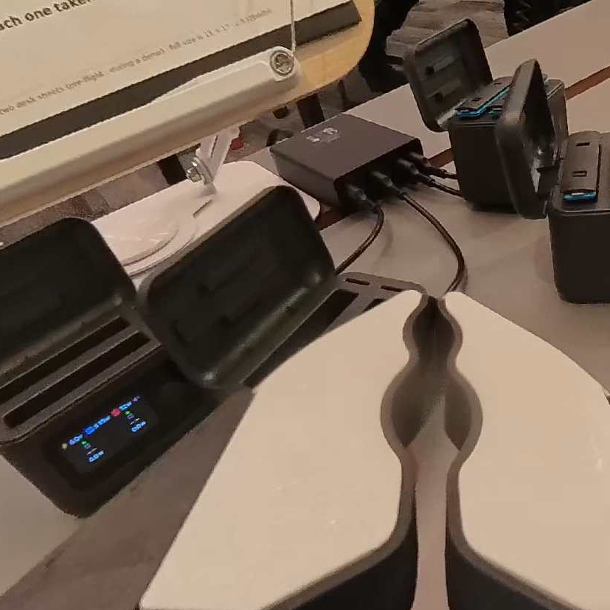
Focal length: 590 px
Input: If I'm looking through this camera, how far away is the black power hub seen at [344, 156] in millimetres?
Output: Approx. 406 millimetres
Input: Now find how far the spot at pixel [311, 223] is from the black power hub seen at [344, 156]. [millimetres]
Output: Approx. 175 millimetres
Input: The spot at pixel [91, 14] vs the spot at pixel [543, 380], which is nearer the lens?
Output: The spot at pixel [543, 380]
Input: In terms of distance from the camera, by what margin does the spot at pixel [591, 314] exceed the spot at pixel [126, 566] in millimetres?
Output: Approx. 174 millimetres
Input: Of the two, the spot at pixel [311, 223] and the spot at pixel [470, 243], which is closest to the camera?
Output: The spot at pixel [311, 223]
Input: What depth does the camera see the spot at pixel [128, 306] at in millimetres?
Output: Approx. 286 millimetres
